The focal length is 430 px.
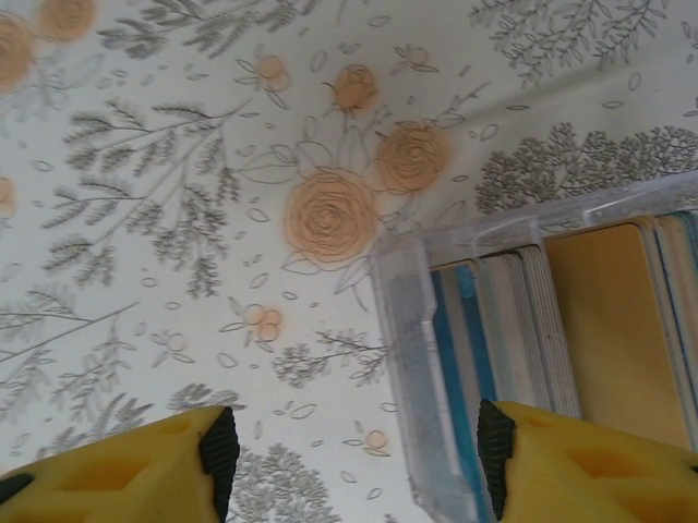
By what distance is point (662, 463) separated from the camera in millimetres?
63

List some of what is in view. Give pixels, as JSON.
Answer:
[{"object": "clear tray", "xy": [409, 360]}]

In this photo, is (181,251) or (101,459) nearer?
(101,459)

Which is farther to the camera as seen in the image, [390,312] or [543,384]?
[390,312]

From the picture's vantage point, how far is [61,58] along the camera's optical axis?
19.7cm

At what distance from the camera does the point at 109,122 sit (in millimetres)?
192

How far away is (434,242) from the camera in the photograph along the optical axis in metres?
0.173

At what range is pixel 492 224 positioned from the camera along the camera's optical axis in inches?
6.67

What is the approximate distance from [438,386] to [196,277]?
112 mm

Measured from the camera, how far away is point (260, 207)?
183 mm

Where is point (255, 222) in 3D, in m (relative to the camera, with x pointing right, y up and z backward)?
(-0.041, 0.016, -0.183)

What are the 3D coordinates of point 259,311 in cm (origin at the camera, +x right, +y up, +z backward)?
(-4.0, -2.1, -18.1)

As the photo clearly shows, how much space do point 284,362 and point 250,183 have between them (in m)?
0.078

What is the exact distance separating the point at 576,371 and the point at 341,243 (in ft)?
0.320

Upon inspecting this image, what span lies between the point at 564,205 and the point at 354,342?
100 mm

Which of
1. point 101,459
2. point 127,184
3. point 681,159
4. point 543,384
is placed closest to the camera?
point 101,459

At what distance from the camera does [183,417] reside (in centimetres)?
8.3

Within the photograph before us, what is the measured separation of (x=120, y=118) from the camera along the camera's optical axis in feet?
0.630
